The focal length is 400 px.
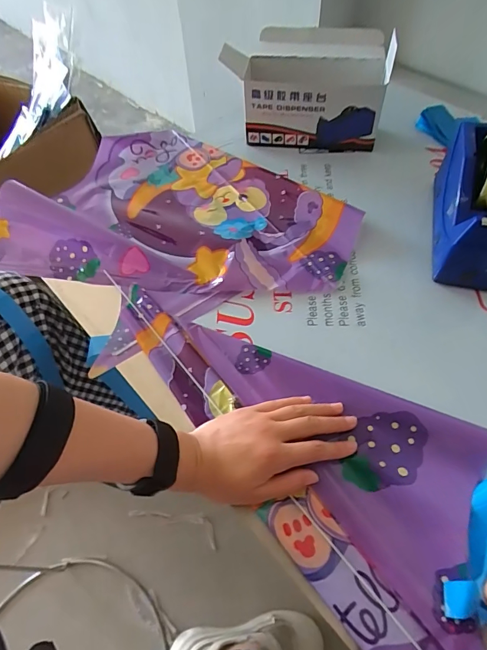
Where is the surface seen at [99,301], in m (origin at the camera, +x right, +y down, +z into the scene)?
(-0.191, -0.032, 0.526)

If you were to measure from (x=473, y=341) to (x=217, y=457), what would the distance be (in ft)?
1.206

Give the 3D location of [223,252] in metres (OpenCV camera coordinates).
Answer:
(-0.027, -0.096, 0.526)

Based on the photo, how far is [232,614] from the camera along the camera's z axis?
2.278ft

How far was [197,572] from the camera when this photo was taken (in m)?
0.732

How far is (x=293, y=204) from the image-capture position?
574mm

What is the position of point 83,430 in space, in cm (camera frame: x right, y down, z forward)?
(-11.1, 7.3, 27.6)

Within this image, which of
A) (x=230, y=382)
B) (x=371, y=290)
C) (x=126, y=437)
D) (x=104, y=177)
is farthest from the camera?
(x=104, y=177)

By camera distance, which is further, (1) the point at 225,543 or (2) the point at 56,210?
(1) the point at 225,543

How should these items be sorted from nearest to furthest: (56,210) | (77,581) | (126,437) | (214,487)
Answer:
1. (126,437)
2. (214,487)
3. (56,210)
4. (77,581)

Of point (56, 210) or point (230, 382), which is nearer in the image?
point (230, 382)

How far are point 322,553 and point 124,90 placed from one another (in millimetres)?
2060

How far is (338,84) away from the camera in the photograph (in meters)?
0.583

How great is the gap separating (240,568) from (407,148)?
79.1cm

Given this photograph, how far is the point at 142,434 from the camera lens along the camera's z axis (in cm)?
31.4

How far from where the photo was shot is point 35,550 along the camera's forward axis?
76.4cm

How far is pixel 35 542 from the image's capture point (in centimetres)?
77.2

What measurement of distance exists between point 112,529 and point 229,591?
0.252m

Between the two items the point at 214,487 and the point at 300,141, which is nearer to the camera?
the point at 214,487

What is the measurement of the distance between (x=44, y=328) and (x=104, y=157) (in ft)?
1.092

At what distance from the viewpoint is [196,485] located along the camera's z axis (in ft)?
1.164

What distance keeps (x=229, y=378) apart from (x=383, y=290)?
23.8 cm

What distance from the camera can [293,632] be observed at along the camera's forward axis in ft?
2.147
